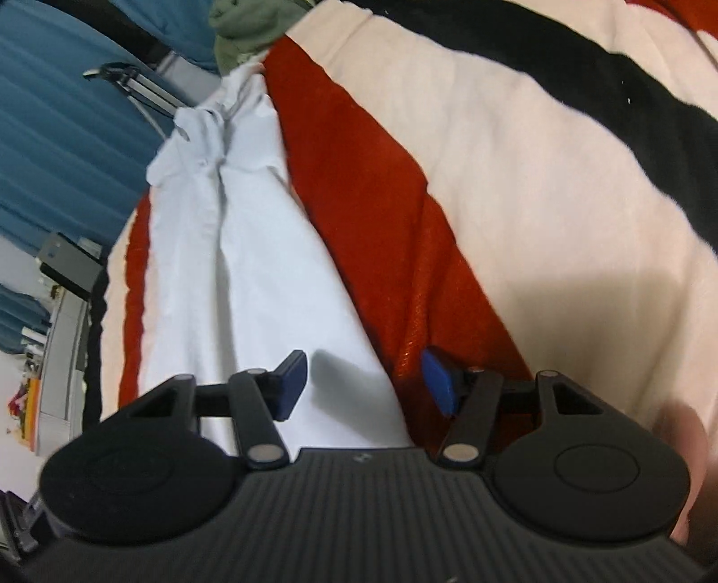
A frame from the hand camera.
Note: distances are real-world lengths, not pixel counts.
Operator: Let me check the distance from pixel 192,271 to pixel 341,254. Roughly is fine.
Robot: 176 millimeters
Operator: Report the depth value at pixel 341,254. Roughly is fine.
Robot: 217 millimeters
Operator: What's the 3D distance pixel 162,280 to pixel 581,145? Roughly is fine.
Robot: 433 millimeters
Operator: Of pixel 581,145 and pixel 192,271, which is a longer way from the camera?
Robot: pixel 192,271
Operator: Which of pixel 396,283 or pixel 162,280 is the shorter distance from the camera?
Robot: pixel 396,283
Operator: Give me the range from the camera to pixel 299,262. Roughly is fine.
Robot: 214 millimeters
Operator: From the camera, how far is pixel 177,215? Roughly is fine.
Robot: 391 millimeters
